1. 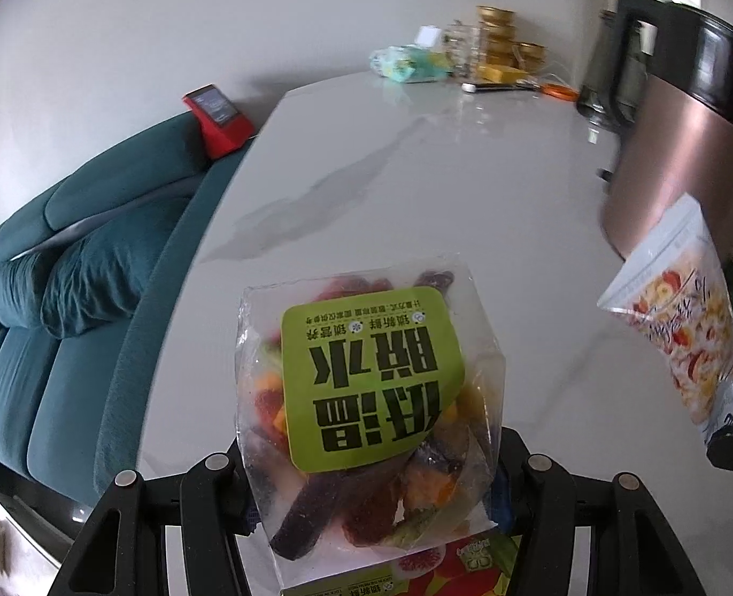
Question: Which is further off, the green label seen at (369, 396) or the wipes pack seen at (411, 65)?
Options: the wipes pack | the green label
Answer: the wipes pack

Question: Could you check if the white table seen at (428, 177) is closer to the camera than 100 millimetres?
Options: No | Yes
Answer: No

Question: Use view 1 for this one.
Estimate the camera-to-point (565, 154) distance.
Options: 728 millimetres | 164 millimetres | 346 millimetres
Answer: 346 millimetres

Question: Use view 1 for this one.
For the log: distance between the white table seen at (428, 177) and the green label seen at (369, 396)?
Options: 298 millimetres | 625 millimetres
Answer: 298 millimetres

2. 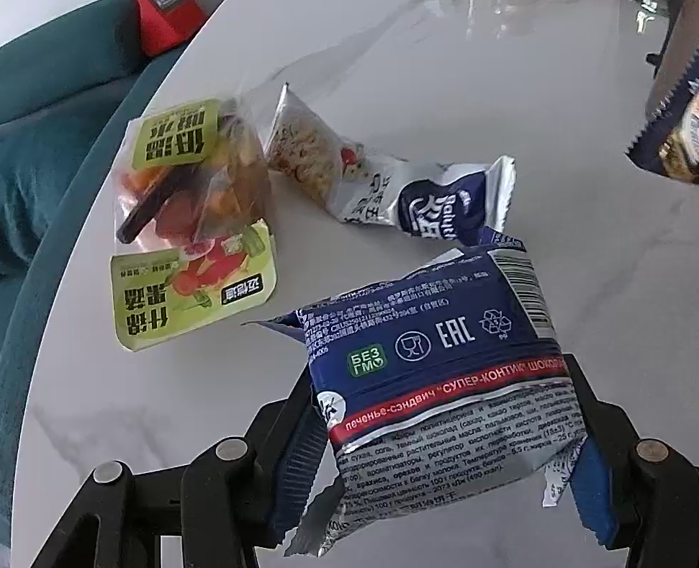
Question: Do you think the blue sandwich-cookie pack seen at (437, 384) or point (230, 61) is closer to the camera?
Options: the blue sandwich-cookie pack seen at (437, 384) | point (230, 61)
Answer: the blue sandwich-cookie pack seen at (437, 384)

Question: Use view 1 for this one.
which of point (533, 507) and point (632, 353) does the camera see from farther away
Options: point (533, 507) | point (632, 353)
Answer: point (632, 353)

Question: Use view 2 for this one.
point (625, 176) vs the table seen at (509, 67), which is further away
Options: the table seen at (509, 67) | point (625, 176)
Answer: the table seen at (509, 67)

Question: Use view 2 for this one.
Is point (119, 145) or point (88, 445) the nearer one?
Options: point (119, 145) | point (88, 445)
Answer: point (88, 445)

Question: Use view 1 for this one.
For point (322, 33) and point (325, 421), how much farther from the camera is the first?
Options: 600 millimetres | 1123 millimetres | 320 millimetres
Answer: 600 millimetres

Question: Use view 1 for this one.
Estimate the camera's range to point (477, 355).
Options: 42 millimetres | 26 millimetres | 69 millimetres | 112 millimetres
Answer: 69 millimetres

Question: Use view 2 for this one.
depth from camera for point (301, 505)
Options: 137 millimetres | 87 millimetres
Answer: 87 millimetres

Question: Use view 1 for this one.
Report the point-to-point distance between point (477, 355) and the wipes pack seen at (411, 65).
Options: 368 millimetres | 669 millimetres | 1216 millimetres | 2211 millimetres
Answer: 669 millimetres

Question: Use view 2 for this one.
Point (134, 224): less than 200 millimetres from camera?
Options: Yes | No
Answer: Yes

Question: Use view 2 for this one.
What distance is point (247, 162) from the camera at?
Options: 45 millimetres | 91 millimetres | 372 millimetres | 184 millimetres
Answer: 184 millimetres

